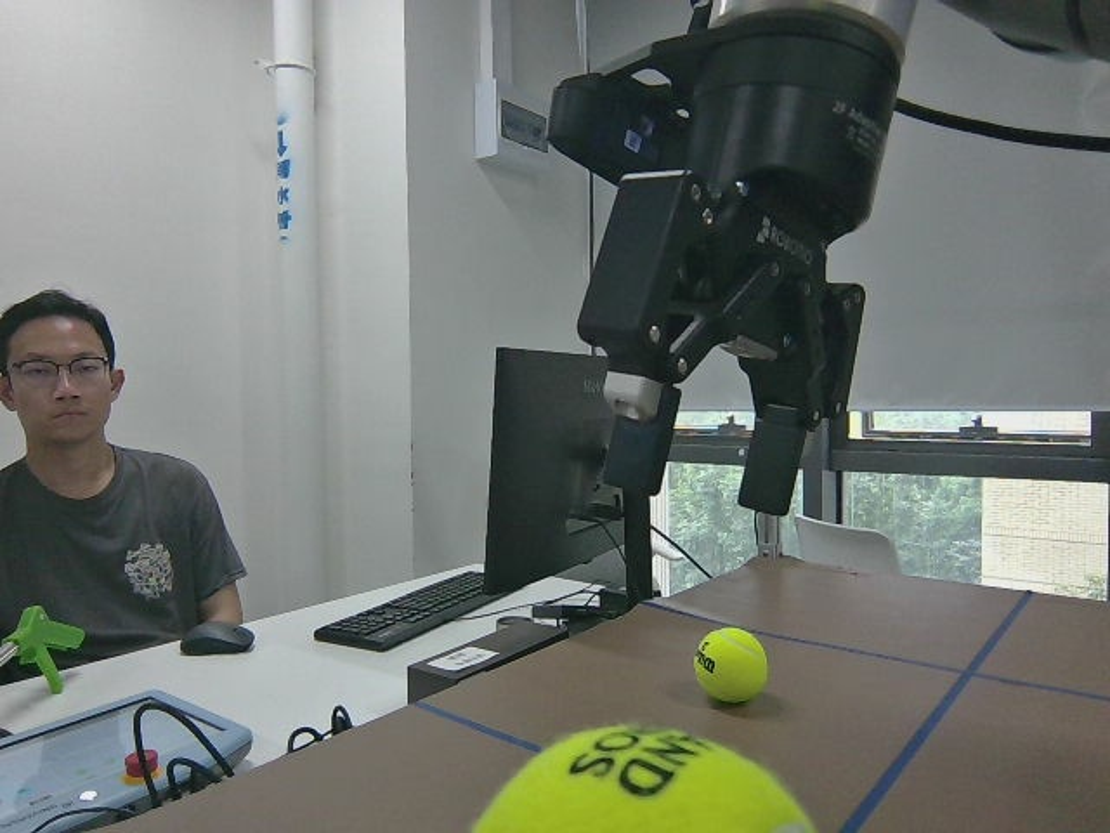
Trading the positions of the ball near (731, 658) and the monitor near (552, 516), which of them, the ball or the monitor, moves to the right? the monitor
If you crop this photo from the bottom edge upward, is the monitor the last of the two to be cut away, compared with the ball? yes
Cropping slivers off the image's lower edge, which object is lost sooner, the ball or the monitor? the ball
Turning the picture 90 degrees clockwise into portrait, which half would hold the ball, the bottom or top? bottom
If you ran a tape measure from the lens to each object, which of the ball or the monitor would give the larger reading? the monitor
